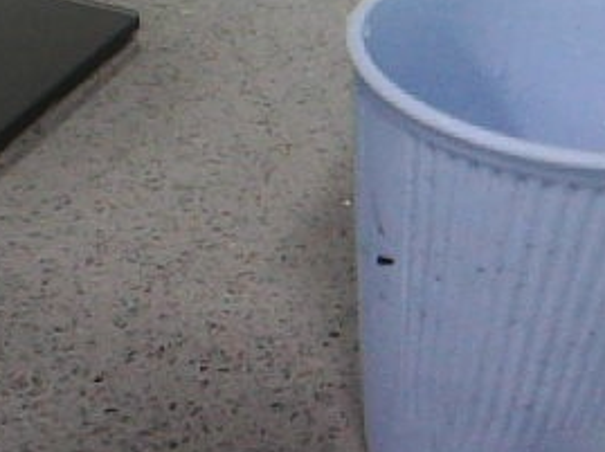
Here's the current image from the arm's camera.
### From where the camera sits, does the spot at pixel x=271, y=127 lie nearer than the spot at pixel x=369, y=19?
no

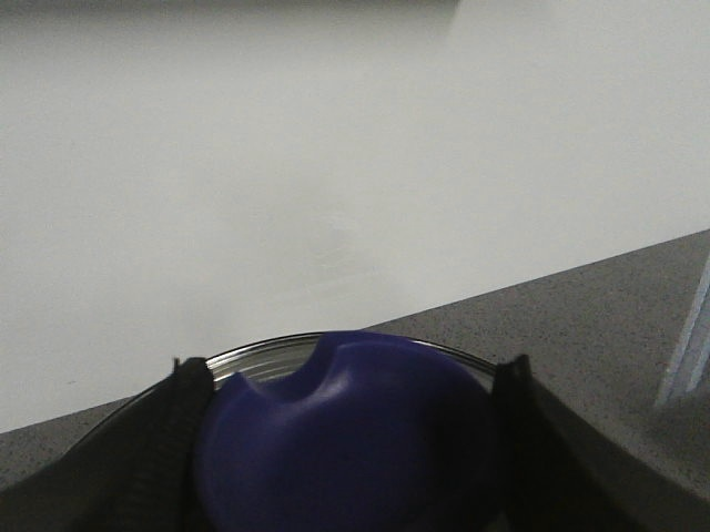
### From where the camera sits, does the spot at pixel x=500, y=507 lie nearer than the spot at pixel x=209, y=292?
yes

